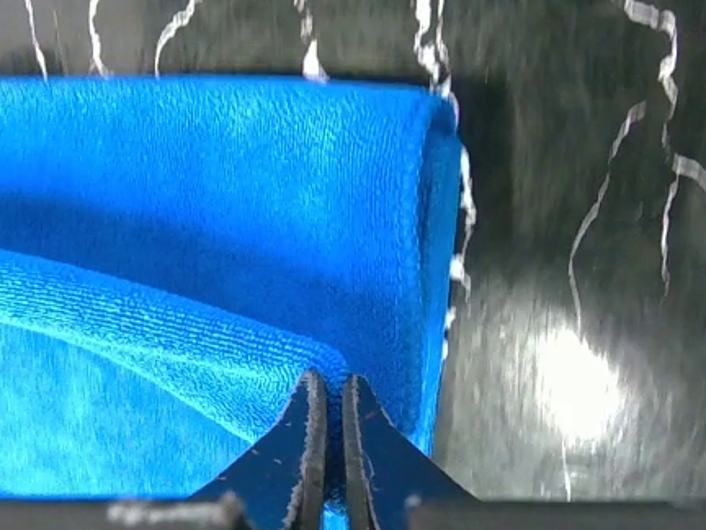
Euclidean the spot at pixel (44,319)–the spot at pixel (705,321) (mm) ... 173
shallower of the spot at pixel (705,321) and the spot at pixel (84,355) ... spot at pixel (705,321)
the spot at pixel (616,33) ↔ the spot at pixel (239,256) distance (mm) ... 112
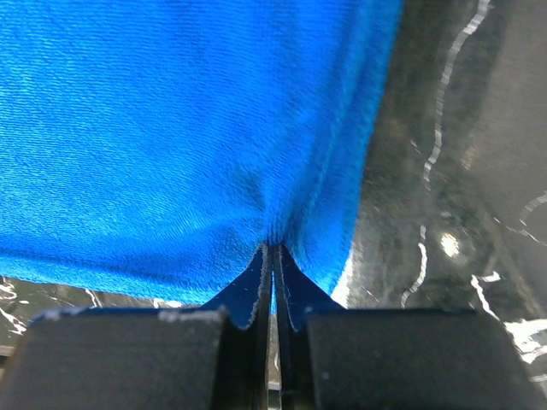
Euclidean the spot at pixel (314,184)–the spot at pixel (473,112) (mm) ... 59
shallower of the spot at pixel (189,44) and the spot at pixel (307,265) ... spot at pixel (189,44)
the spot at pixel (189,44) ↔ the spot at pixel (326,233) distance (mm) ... 88
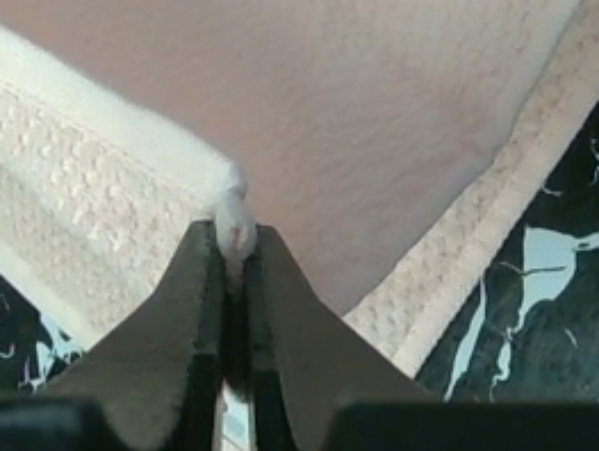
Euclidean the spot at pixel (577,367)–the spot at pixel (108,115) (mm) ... 133
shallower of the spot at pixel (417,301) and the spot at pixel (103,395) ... spot at pixel (103,395)
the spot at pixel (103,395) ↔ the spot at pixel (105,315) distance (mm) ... 209
